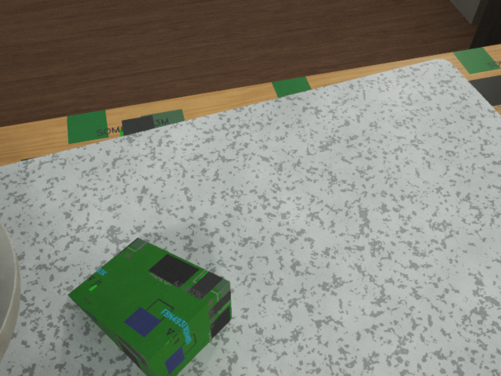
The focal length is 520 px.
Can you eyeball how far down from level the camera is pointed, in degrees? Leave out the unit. 52
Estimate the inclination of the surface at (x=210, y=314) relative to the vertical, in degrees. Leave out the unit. 0
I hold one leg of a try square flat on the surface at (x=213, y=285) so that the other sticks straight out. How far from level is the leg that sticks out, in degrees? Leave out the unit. 61
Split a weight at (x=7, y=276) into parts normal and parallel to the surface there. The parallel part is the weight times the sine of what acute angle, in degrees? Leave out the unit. 60
